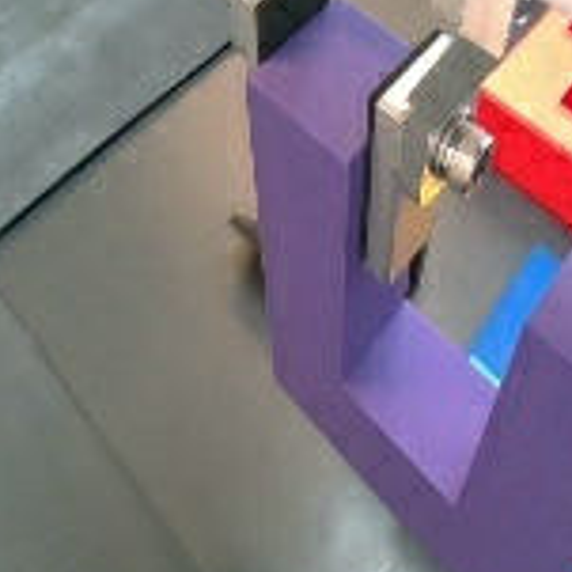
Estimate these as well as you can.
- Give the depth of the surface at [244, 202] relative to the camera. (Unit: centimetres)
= 50.3
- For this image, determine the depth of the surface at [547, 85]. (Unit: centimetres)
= 47.8
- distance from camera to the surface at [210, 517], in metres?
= 0.386
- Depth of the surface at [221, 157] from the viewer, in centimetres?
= 52.8
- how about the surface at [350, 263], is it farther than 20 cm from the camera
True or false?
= false
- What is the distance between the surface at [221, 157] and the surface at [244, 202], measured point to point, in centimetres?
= 4.6
